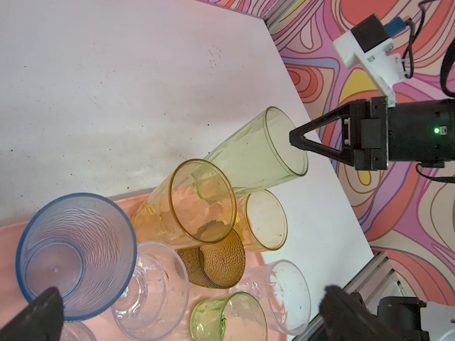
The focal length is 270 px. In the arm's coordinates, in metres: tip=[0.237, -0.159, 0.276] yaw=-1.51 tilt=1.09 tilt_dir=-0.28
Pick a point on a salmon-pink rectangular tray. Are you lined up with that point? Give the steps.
Salmon-pink rectangular tray: at (0, 302)
Where the gripper would land if lowered vertically: (91, 313)
Error right in the image ≈ -0.053 m
Error up in the image ≈ 0.011 m
Image right, in the arm's axes = (cos(yaw), sin(yaw)) = (cos(-1.51), sin(-1.51)) = (0.061, -0.998)
Image up, in the arm's axes = (-sin(yaw), cos(yaw)) = (0.998, 0.061)
Move = error right × image right + error up × image up = -0.053 × (0.061, -0.998) + 0.011 × (0.998, 0.061) = (0.008, 0.054) m
Target = tip + move = (0.237, -0.159) + (0.008, 0.054) = (0.245, -0.105) m
Distance to move = √(0.008² + 0.054²) = 0.055 m
Lined up (within 0.02 m)? 0.055 ≥ 0.02, so no
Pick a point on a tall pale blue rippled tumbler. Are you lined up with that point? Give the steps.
Tall pale blue rippled tumbler: at (69, 252)
Where the gripper would land if lowered vertically: (91, 313)
Error right in the image ≈ 0.001 m
Error up in the image ≈ 0.060 m
Image right, in the arm's axes = (cos(yaw), sin(yaw)) = (cos(-1.51), sin(-1.51)) = (0.061, -0.998)
Image up, in the arm's axes = (-sin(yaw), cos(yaw)) = (0.998, 0.061)
Move = error right × image right + error up × image up = 0.001 × (0.061, -0.998) + 0.060 × (0.998, 0.061) = (0.060, 0.003) m
Target = tip + move = (0.237, -0.159) + (0.060, 0.003) = (0.297, -0.156) m
Distance to move = √(0.060² + 0.003²) = 0.060 m
Lined up (within 0.02 m)? 0.060 ≥ 0.02, so no
